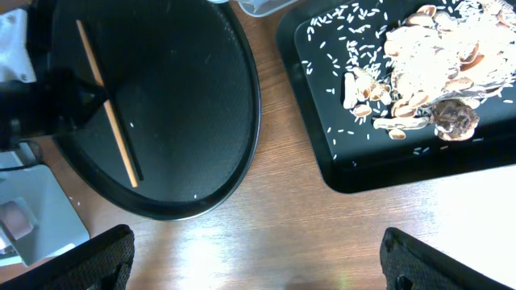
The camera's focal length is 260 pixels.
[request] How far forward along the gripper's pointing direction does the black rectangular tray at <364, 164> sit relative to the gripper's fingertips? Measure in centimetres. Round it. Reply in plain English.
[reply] For the fingertips to be even with the black rectangular tray at <364, 164>, the arm must advance 18 cm.
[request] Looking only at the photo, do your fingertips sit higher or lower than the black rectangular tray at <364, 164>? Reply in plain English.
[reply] The fingertips are lower in the photo.
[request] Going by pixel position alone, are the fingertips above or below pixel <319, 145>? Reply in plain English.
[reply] In the photo, the fingertips are below pixel <319, 145>.
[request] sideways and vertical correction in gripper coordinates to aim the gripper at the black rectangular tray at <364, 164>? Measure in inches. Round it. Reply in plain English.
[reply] The in-plane displacement from the gripper axis to the black rectangular tray at <364, 164> amounts to 5 in right and 3 in down.
